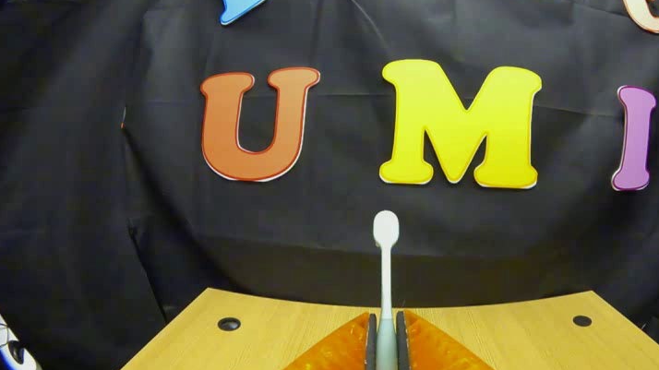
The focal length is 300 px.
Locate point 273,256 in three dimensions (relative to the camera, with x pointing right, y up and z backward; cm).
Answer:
(-12.6, -17.2, -61.8)

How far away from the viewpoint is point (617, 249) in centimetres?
45.3

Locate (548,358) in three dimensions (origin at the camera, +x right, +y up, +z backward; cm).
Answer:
(36.7, -35.5, -32.5)

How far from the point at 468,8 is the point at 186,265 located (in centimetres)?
97.9

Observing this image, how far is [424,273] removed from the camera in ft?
1.84

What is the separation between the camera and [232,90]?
625 mm

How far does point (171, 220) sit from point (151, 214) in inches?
2.60

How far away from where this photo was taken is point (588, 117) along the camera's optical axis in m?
0.46

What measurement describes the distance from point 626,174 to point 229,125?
3.085 feet

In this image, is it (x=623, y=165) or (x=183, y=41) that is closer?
(x=623, y=165)

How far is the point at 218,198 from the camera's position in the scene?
2.086 ft

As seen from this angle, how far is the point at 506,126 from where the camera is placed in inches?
20.16

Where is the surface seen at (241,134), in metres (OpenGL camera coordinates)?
(-0.197, 0.125, -0.624)

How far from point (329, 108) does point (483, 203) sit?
1.260 ft

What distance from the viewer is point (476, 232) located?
53.8cm

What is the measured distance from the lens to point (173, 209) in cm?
64.7

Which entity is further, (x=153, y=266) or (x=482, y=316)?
(x=153, y=266)

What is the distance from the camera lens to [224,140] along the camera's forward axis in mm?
629

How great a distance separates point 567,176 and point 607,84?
12.02 inches

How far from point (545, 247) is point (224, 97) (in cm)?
82.3
